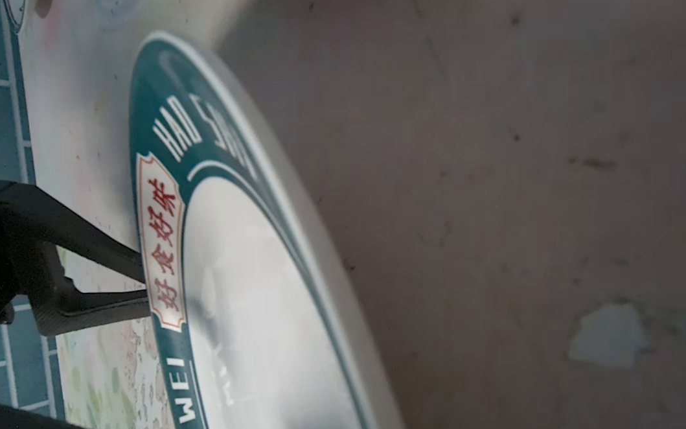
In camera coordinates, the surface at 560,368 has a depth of 0.076 m.
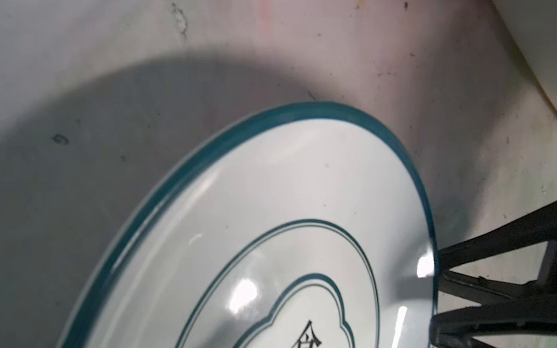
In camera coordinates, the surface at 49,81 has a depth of 0.078 m.
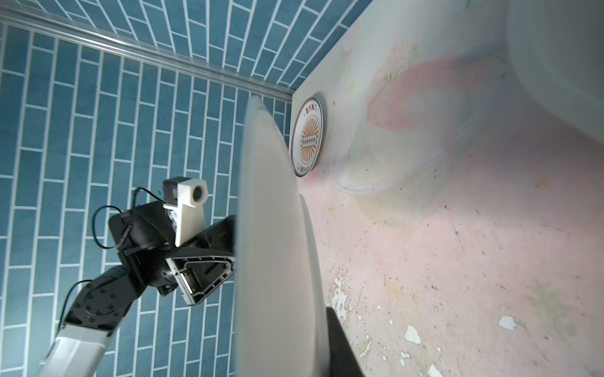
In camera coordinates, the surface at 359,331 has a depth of 0.325 m.
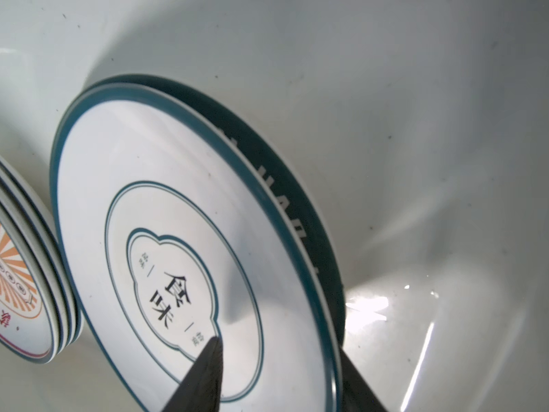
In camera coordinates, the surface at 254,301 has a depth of 0.091 m.
